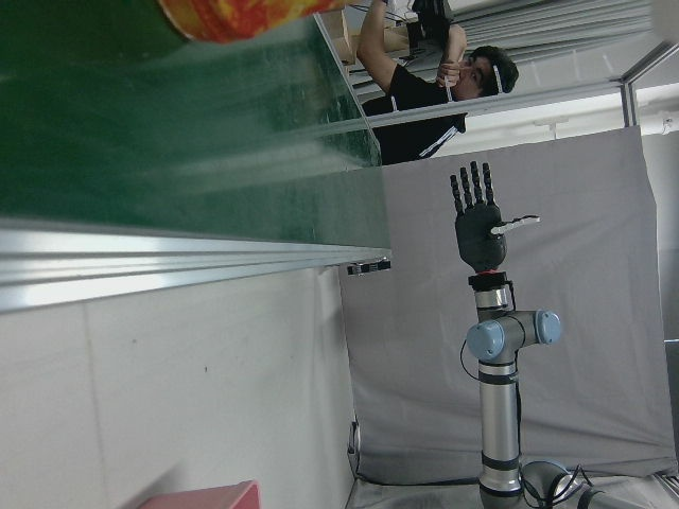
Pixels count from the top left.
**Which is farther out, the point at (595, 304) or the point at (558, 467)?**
point at (595, 304)

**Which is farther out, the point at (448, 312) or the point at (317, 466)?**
point at (448, 312)

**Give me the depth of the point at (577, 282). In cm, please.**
144

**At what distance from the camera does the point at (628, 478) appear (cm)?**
140

